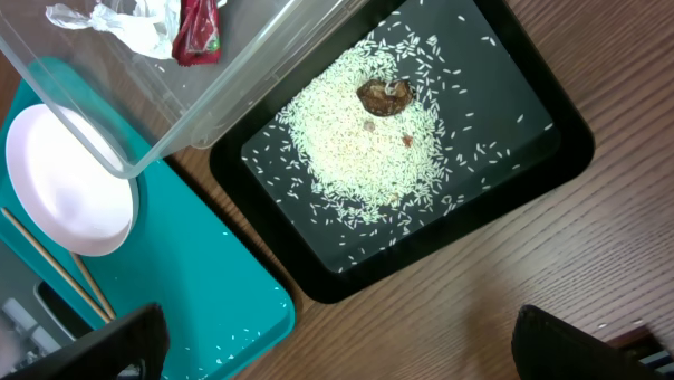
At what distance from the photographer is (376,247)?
0.358m

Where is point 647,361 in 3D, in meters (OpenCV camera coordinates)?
(0.269, 0.148, 0.309)

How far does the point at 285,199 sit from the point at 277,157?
0.044 m

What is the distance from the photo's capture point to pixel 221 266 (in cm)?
42.3

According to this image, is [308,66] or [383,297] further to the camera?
[383,297]

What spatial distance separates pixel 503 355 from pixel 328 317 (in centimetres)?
18.4

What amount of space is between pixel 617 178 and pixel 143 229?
1.593 ft

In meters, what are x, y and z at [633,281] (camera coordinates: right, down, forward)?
(0.249, 0.076, 0.300)

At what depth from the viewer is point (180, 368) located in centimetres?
50.4

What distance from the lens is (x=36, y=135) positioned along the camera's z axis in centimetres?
42.2

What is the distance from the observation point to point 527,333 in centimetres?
8.8

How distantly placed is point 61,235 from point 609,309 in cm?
61.2

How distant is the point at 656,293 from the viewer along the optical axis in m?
0.298

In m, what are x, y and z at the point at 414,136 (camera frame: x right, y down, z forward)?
(0.067, -0.046, 0.311)

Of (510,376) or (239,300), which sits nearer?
(510,376)

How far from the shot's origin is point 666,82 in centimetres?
25.0

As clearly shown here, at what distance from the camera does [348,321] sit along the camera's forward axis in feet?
1.310

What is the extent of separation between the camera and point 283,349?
1.447 feet

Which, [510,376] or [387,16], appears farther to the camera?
[510,376]

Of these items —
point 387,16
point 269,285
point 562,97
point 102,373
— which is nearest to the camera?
point 102,373

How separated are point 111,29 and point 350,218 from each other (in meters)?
0.284

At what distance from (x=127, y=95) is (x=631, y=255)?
1.632 feet

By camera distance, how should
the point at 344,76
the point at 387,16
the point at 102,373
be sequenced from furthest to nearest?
the point at 344,76 > the point at 387,16 > the point at 102,373
